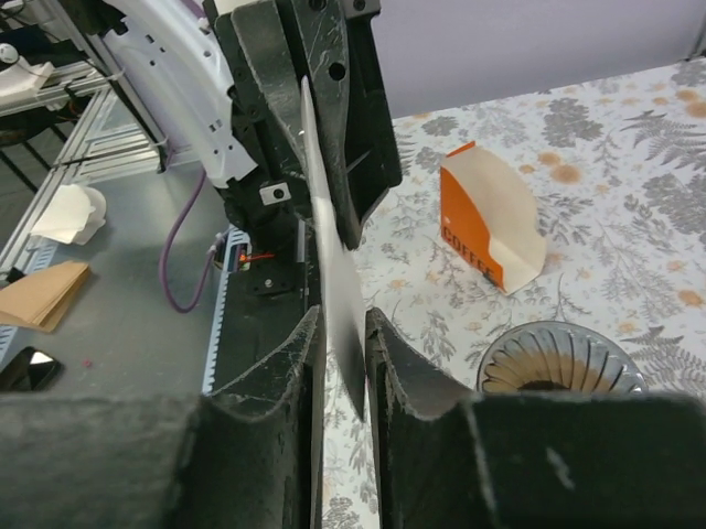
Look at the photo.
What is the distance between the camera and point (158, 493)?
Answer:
1.2 in
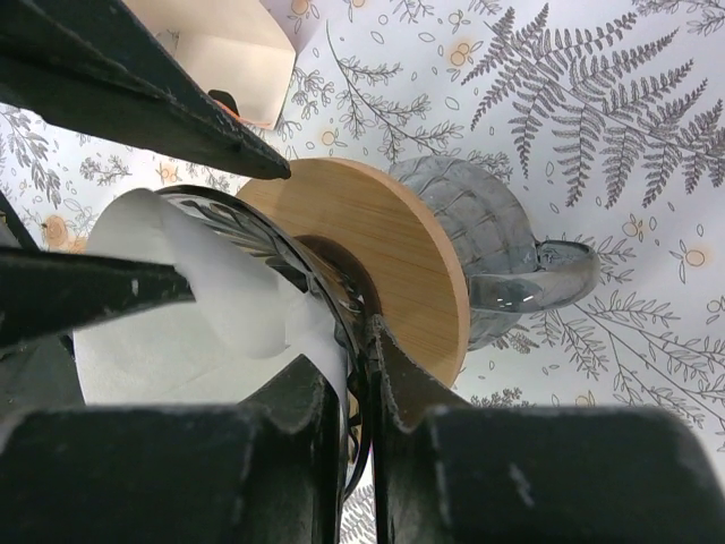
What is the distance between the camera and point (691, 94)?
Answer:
9.0 in
